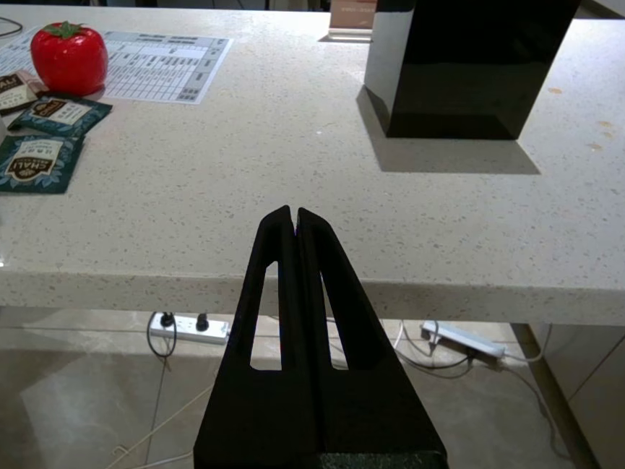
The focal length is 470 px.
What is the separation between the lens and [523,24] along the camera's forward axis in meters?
0.422

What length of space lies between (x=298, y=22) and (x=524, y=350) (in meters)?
1.121

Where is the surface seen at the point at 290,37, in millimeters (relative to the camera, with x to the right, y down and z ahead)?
(-34, -295, 702)

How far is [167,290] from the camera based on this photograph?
310 millimetres

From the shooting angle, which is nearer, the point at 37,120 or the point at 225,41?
the point at 37,120

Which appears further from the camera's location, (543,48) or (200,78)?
(200,78)

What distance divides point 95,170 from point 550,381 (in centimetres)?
134.2

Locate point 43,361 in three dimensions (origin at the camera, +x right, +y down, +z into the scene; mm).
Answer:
(-776, 367, 1244)

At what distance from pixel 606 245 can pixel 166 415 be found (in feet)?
3.629

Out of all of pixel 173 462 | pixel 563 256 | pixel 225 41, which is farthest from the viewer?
pixel 173 462

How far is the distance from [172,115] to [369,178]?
22.3 centimetres

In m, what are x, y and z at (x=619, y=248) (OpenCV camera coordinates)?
(0.231, 0.011, 0.379)

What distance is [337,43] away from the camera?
69.0 centimetres

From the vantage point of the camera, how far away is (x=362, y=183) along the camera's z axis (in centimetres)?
41.9

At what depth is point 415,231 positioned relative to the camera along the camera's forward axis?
0.372 m

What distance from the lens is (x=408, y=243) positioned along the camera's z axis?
360mm

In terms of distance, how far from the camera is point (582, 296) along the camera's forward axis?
1.139 feet

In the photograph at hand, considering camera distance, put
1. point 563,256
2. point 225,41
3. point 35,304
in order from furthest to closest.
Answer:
point 225,41 > point 563,256 > point 35,304

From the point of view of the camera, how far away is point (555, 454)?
1.192m

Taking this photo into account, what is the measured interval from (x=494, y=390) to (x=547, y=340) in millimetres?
213

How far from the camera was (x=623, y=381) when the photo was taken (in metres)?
1.072

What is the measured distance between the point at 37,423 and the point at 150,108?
105.1cm

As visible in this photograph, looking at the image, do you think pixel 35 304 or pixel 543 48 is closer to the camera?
pixel 35 304
